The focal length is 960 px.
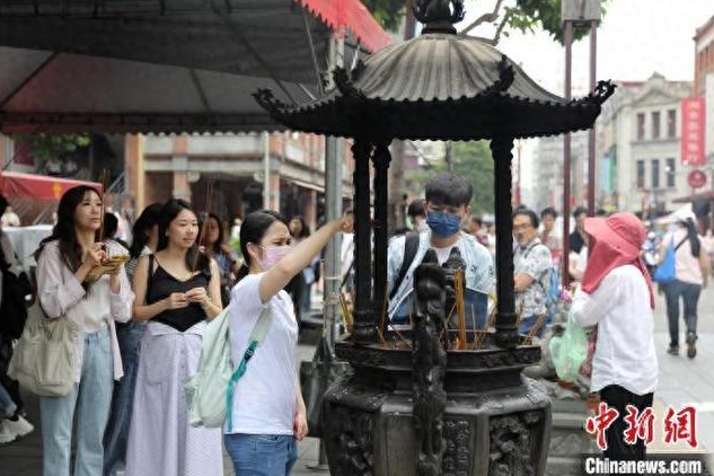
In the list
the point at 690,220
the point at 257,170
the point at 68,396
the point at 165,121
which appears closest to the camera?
the point at 68,396

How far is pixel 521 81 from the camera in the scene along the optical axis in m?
4.46

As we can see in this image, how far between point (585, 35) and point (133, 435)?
10.7m

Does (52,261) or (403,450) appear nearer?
(403,450)

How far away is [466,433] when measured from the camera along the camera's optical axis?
4.13 m

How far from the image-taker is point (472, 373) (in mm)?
4254

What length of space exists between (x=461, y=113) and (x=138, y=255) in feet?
10.9

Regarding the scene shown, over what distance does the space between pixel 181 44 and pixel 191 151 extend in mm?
23535

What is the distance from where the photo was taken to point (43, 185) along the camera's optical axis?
1675 centimetres

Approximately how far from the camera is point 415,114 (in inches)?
179

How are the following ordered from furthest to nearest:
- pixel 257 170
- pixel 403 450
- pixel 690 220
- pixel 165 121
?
1. pixel 257 170
2. pixel 690 220
3. pixel 165 121
4. pixel 403 450

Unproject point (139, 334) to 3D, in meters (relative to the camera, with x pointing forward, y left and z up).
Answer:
(6.47, 1.47, -0.65)

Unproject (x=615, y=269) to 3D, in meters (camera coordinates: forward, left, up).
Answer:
(5.72, -1.54, -0.18)

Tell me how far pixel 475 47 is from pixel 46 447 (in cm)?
332

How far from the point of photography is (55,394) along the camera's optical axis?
17.9 feet

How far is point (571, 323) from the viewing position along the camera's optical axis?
6.39m

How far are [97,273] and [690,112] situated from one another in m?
43.6

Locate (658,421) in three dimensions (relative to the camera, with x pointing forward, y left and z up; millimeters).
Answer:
(7650, -2404, -1463)

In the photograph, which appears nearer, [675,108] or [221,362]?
[221,362]

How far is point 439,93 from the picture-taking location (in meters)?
4.20

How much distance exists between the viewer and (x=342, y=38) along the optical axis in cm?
690

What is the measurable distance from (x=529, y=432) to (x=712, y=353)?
9.93 meters

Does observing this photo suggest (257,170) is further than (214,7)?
Yes
